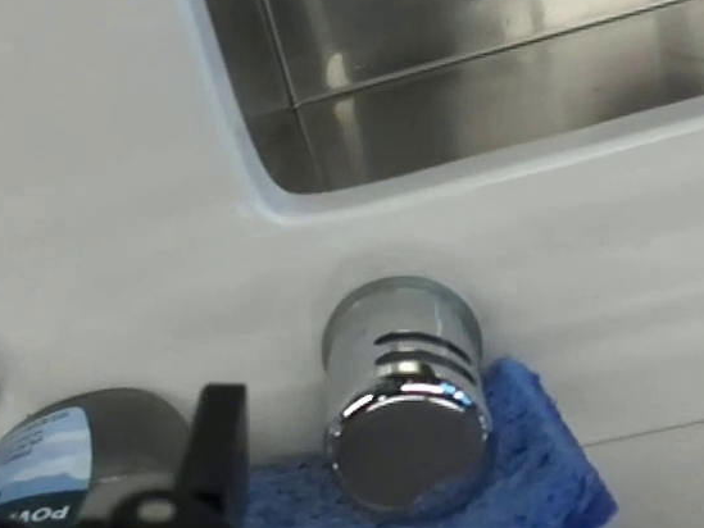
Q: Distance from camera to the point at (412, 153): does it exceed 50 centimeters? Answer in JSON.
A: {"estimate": false}
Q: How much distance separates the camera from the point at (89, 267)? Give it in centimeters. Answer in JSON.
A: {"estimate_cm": 26.3}
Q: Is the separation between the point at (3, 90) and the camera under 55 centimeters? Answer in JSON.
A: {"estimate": true}
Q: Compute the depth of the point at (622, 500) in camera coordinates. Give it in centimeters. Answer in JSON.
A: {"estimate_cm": 29.1}
